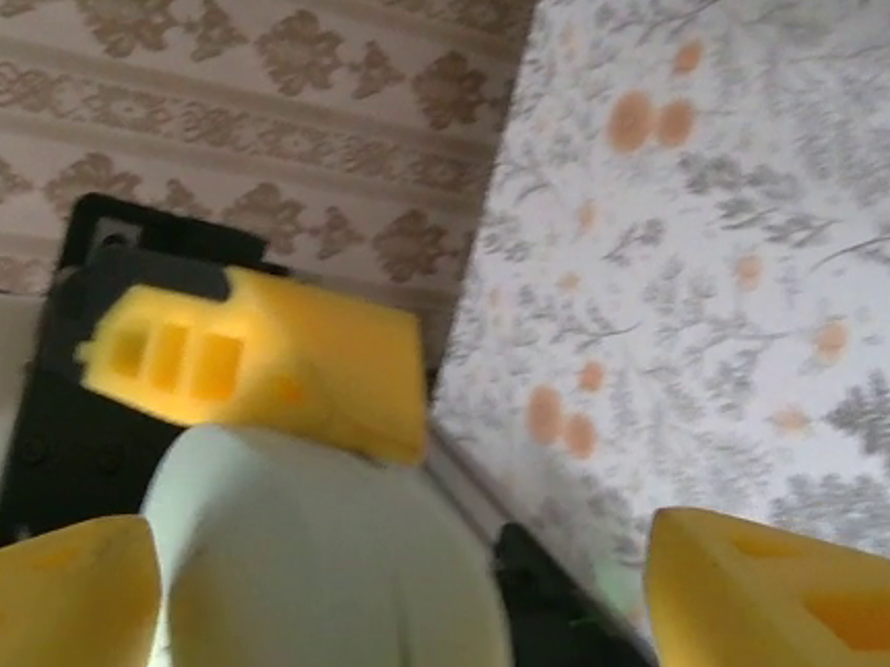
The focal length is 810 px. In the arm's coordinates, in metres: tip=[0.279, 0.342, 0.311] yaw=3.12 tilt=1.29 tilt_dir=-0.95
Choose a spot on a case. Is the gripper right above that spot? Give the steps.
Case: pixel (325, 591)
Spot straight below the gripper: (402, 548)
Offset right in the picture ≈ 0.009 m (measured in the arm's xy plane; from this camera angle, the point appears left of the landing spot)
Offset up in the picture ≈ -0.005 m
Picture right, in the arm's axes = (cos(yaw), sin(yaw)) = (cos(3.12), sin(3.12)) = (-1.000, 0.022)
Picture up, in the arm's axes = (-sin(yaw), cos(yaw)) = (-0.022, -1.000)
Move = offset right × picture right + offset up × picture up = 0.009 × (-1.000, 0.022) + (-0.005) × (-0.022, -1.000) = (-0.009, 0.005) m
Target = tip + move = (0.279, 0.342) + (-0.009, 0.005) = (0.270, 0.347) m
Length of the move = √((-0.009)² + 0.005²) = 0.010 m
Lined up (within 0.02 m)? 0.010 < 0.02, so yes
